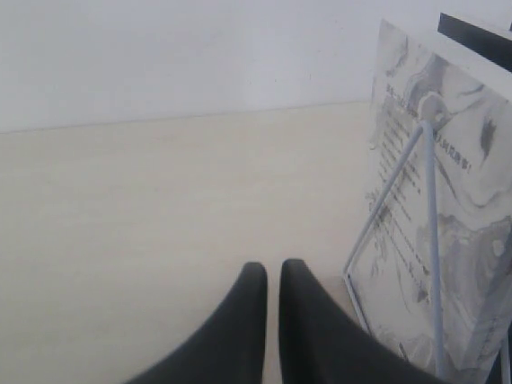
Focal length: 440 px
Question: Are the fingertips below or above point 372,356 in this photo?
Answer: Above

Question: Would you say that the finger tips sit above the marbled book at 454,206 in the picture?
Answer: No

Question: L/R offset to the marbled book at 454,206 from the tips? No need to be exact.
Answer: Right: 82 mm

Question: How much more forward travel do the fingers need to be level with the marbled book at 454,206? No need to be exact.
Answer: 89 mm

